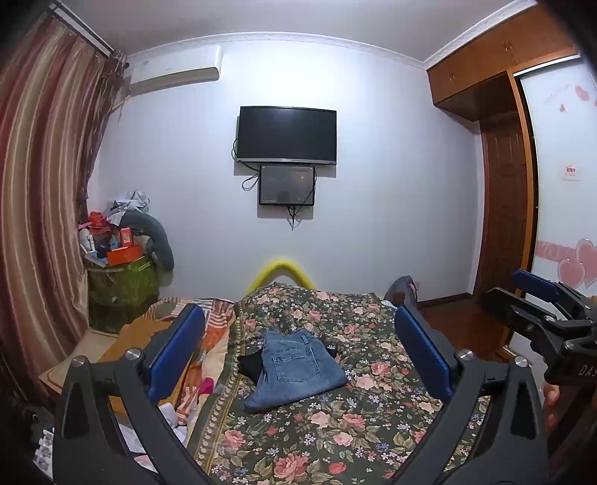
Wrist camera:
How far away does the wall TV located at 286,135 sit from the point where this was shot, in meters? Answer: ~1.537 meters
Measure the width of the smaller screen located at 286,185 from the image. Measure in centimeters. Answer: ~39.0 centimeters
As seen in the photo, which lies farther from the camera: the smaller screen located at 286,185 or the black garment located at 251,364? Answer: the smaller screen
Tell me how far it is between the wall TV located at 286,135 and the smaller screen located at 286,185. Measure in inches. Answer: ~14.9 inches
